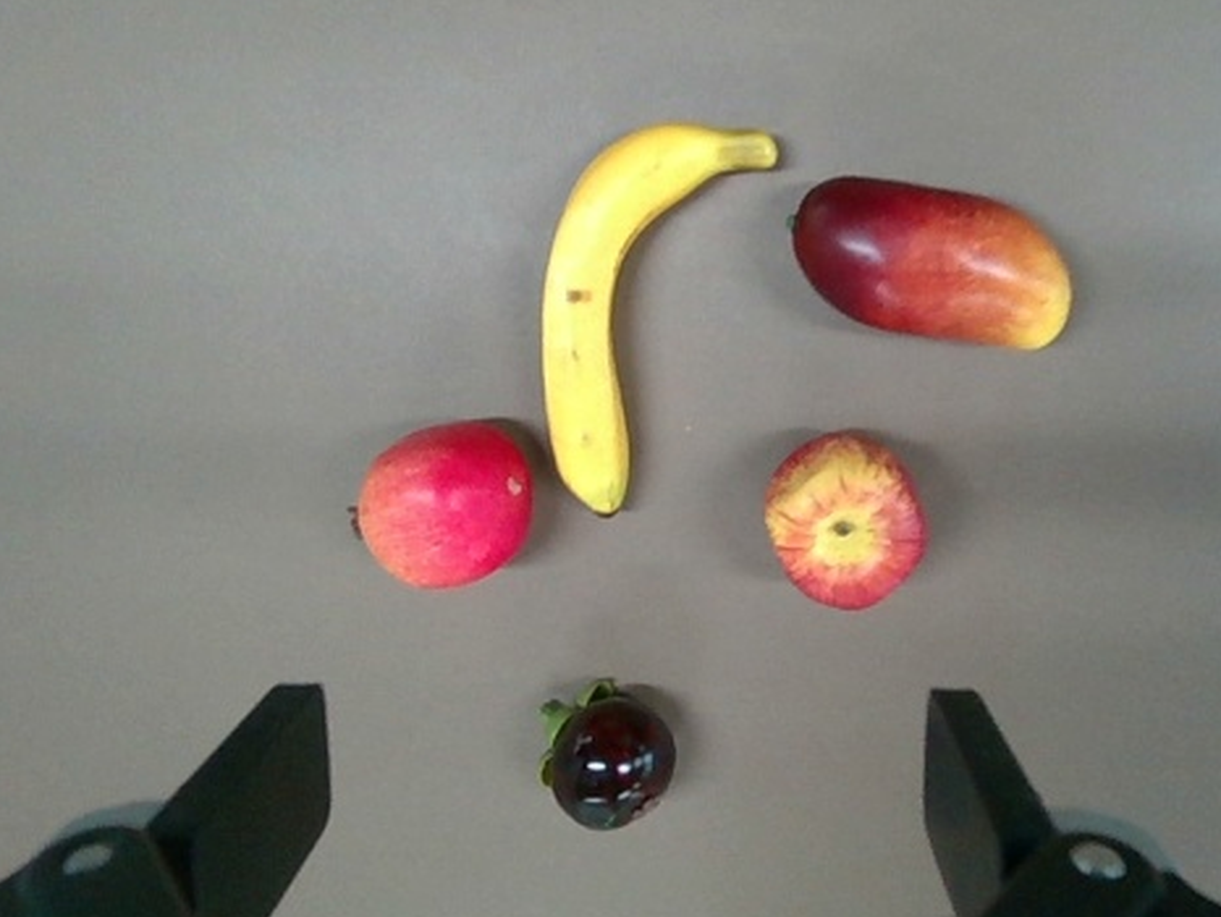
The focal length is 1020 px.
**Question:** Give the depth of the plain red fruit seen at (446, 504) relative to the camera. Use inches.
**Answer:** 17.6 in

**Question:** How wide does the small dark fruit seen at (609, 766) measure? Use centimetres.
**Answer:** 6.0 cm

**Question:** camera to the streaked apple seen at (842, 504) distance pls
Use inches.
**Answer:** 16.7 in

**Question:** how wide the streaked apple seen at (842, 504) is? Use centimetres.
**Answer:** 6.4 cm

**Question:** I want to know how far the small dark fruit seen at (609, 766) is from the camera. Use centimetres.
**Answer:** 47.0 cm

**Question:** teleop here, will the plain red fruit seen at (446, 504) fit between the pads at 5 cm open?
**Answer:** no

